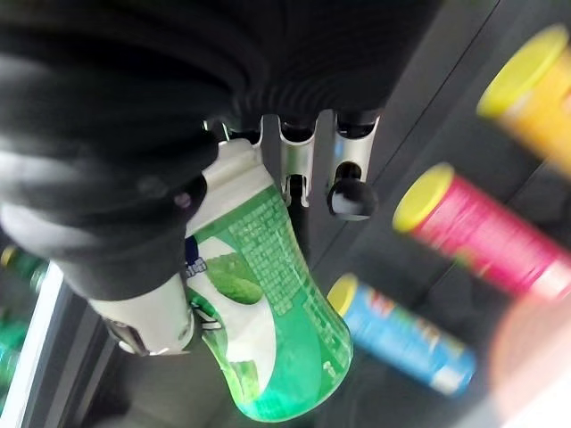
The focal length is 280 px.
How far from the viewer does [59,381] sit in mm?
340

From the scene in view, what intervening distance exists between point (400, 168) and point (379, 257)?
6.63 inches

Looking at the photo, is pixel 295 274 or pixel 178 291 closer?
pixel 178 291

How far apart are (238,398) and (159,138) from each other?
0.410 ft

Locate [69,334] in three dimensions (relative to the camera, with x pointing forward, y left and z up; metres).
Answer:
(0.303, 0.216, -0.115)

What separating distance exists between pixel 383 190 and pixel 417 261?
157mm

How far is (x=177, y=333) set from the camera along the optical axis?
100 millimetres

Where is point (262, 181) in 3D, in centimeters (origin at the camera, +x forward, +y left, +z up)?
(11.2, 0.3, 1.9)

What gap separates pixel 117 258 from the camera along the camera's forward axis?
0.067 m

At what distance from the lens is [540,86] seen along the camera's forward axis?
0.254 m

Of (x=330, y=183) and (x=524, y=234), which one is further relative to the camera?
(x=524, y=234)

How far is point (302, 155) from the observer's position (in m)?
0.152

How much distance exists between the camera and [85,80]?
0.134ft

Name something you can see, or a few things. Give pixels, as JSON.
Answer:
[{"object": "bottle", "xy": [272, 312]}]

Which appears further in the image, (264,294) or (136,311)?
(264,294)

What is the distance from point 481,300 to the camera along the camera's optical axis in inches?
16.43

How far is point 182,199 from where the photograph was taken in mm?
70

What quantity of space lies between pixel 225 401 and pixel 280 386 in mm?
717
